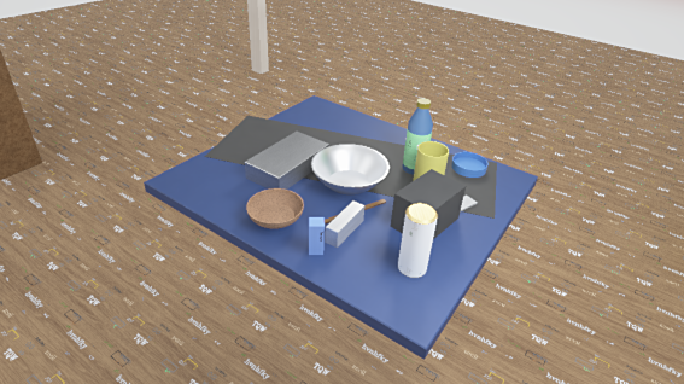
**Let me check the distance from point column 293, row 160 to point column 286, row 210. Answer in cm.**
13.8 centimeters

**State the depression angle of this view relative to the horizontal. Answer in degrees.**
37°

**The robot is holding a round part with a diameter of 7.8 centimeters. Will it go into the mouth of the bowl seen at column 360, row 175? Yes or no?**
yes

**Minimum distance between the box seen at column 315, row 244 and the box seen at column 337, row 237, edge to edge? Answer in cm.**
0.9 centimeters

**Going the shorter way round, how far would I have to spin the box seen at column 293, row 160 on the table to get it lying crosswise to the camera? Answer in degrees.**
55°

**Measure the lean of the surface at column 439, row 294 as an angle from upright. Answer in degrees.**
90°

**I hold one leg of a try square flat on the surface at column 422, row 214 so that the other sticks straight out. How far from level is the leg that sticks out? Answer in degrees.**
89°

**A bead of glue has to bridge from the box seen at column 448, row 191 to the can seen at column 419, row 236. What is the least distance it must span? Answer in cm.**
3.7 centimeters

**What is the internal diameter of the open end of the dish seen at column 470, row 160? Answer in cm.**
8.2 centimeters

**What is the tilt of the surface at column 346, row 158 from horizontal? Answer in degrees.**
49°

